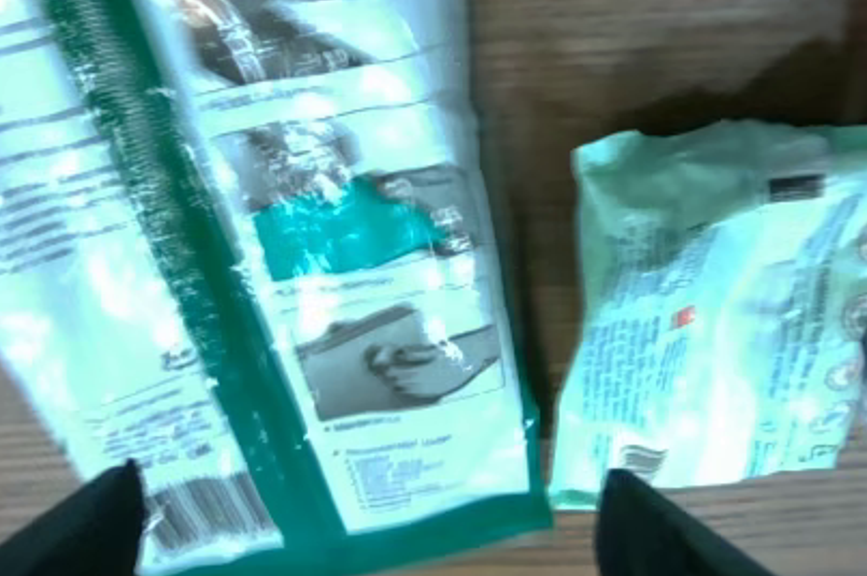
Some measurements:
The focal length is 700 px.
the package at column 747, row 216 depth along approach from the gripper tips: 66 mm.
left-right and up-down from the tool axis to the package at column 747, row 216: 80 mm right, 15 mm up.
